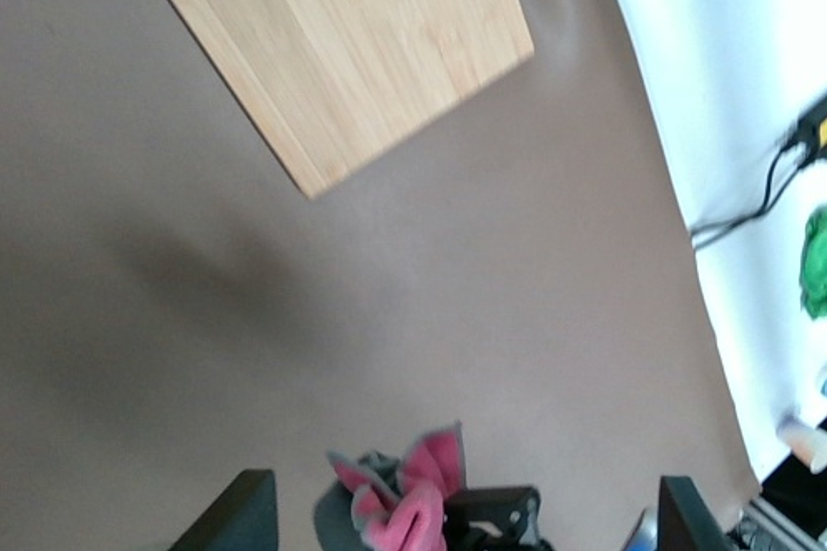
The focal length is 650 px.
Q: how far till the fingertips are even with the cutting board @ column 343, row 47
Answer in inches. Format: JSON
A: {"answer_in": 13.3}
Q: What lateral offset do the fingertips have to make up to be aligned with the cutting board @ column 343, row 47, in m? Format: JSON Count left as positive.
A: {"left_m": 0.115}
